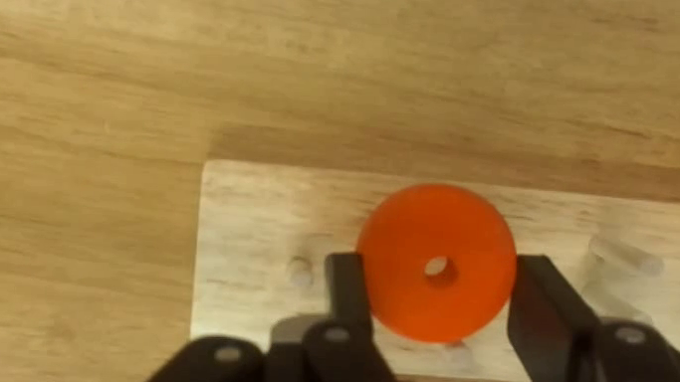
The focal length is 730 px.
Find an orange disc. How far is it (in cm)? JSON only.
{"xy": [436, 216], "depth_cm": 16.3}
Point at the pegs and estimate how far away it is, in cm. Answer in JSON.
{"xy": [626, 254], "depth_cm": 19.1}
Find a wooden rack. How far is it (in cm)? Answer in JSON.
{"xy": [262, 204], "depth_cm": 18.7}
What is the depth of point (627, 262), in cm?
18.8
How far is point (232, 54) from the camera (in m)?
0.19
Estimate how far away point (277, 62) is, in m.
0.19
